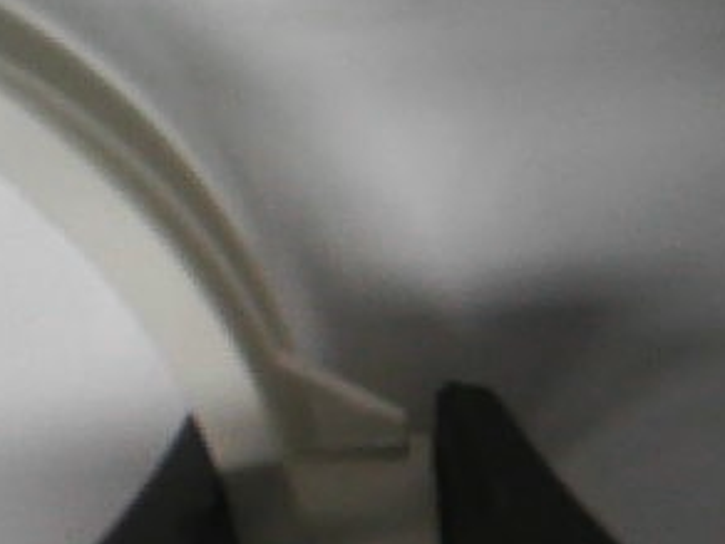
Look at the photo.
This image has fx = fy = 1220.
> What distance separates the small lug seen at column 348, row 416 from the camera? Round it. Don't use digits.
Four inches
> please estimate depth for the point at column 26, row 378
Round it. Don't use digits.
Five inches
> Less than 1.9 inches from the camera: is that where the point at column 247, row 319 is? Return a boolean.
False
> For this image, determine the depth of the point at column 713, row 319. Round it. Don't use digits.
Five inches
> The small lug seen at column 348, row 416 to the point at column 122, row 207, how far? Round it. Don't use digits.
One inch
